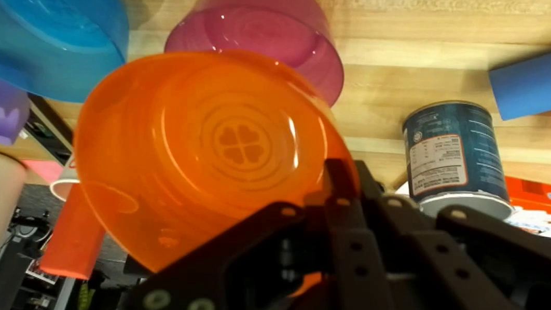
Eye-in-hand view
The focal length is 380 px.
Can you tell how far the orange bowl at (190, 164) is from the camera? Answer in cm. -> 17.0 cm
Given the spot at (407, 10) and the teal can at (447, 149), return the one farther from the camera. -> the teal can at (447, 149)
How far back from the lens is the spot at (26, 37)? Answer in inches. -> 11.9 in
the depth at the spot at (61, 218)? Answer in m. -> 0.339 m
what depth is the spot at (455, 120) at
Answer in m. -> 0.309 m
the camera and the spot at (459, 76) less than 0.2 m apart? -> no
